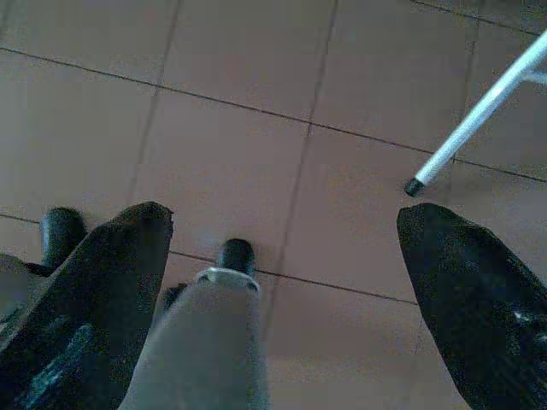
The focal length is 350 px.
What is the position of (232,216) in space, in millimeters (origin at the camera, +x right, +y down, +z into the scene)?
(-77, 33, 642)

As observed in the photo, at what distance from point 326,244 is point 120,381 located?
1.951 ft

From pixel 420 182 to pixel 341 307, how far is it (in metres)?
0.276

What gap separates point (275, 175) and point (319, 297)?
244 millimetres

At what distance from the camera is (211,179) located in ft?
2.105

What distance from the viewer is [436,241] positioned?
0.263 ft

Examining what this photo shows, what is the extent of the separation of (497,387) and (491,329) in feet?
0.034

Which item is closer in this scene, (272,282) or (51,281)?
(51,281)

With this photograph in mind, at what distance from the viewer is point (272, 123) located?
2.137 ft

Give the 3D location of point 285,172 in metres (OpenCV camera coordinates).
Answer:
(0.024, -0.050, 0.648)

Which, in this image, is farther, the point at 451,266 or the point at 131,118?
the point at 131,118

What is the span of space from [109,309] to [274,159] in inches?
23.36

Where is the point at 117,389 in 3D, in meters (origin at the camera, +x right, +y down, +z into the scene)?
(-0.031, 0.038, 0.069)

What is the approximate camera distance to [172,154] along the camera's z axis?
2.101ft

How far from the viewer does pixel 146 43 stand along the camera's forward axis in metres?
0.648

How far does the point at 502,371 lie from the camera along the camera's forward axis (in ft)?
0.200

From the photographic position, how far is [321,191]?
64.9 cm

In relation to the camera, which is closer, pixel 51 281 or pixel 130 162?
pixel 51 281

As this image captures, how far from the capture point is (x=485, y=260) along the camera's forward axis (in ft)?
0.220

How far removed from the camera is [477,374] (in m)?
0.067

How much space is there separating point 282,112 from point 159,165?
0.251m
